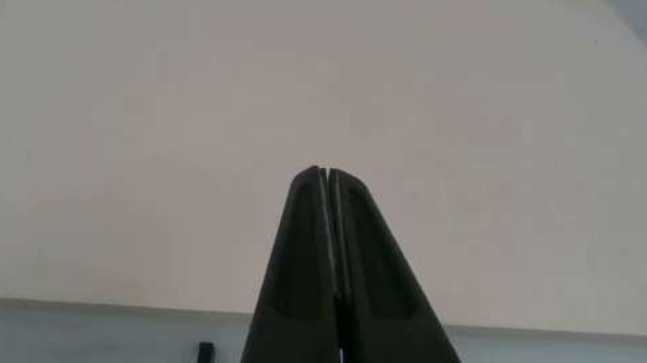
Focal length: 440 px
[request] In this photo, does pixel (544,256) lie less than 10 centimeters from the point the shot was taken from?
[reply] no
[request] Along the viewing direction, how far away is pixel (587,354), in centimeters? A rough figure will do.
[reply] approx. 30 centimeters
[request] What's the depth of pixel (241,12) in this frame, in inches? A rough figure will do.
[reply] approx. 18 inches
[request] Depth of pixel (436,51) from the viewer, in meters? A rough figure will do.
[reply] approx. 0.45 meters
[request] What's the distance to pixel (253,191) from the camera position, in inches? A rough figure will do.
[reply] approx. 13 inches
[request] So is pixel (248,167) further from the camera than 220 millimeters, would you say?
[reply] yes
